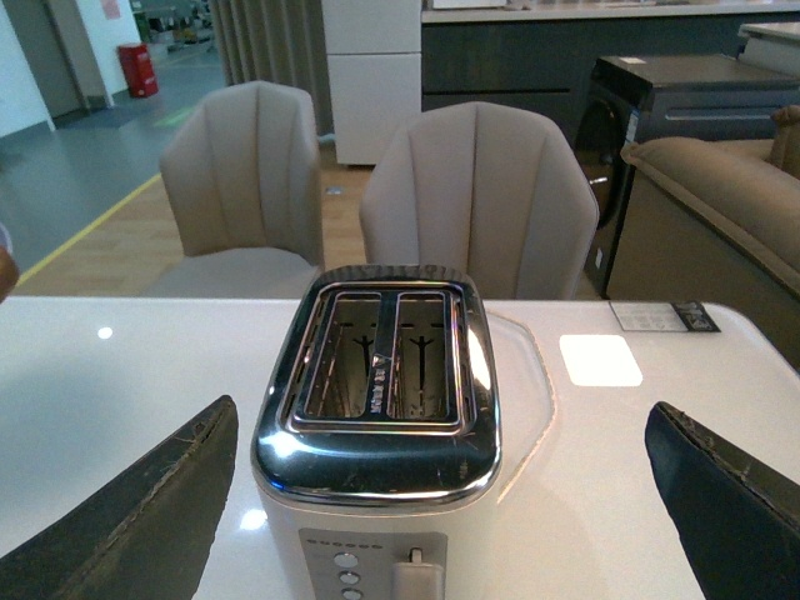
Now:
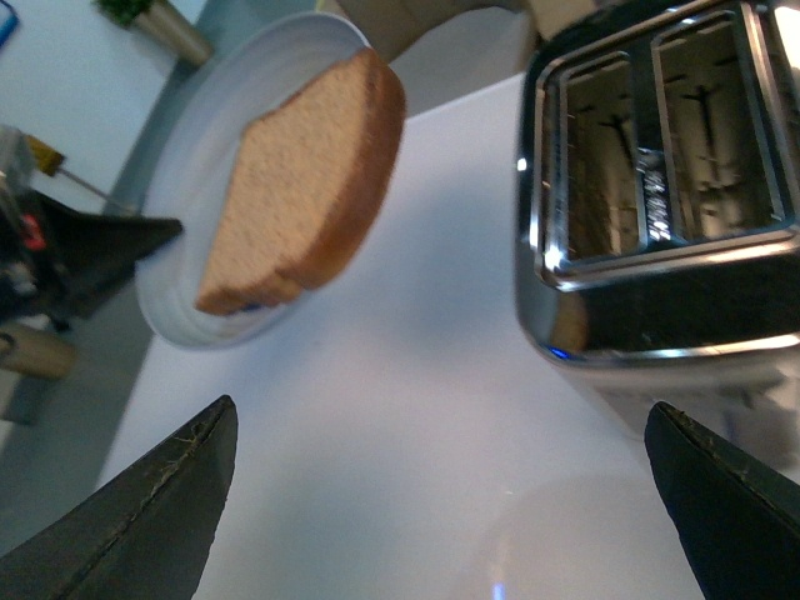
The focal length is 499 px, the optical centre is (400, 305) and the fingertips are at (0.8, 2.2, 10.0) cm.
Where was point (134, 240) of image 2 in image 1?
out of view
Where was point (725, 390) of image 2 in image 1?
[398, 543]
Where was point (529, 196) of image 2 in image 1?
[289, 363]
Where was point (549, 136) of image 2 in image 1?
[316, 329]
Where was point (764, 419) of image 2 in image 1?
[418, 578]
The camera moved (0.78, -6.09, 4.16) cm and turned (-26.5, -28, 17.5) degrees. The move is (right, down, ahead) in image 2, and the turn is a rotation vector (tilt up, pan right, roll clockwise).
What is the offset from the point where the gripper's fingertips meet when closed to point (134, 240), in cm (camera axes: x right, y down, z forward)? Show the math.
Match in image 1: out of view, so can't triangulate
Depth by eye ≈ 30.0 cm
Right of the camera = (x - centre x) × depth / focal length = (134 - 400) × 30.0 / 499 = -16.0 cm
Down from the camera = (y - centre y) × depth / focal length = (240 - 305) × 30.0 / 499 = -3.9 cm
From the fingertips = (right, down, depth) - fingertips = (-16.0, -3.9, 30.0) - (0.8, 2.2, 10.0) = (-16.8, -6.1, 20.0) cm
Between the fingers? no
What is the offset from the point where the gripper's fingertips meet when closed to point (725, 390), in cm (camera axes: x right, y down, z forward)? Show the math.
Match in image 1: (398, 543)
Lens distortion: small
With the camera's turn undone = (398, 543) rotated by (26.5, 28, -17.5) degrees = (693, 260)
Disparity in y = 260 - 390 = -130 px
Pixels from centre = 260 - 305 = -45 px
Depth = (focal length × move down - pixels from centre × move ahead) / disparity = (499 × (-6.09) - (-45) × 4.16) / (-130) = (-3038.91 - (-187.2)) / (-130) = -2851.71 / (-130) = 21.9 cm
Right of the camera ≈ 14.4 cm
Down from the camera ≈ 3.8 cm
From the fingertips = (right, down, depth) - fingertips = (14.4, 3.8, 21.9) - (0.8, 2.2, 10.0) = (13.6, 1.6, 11.9) cm
Between the fingers? no
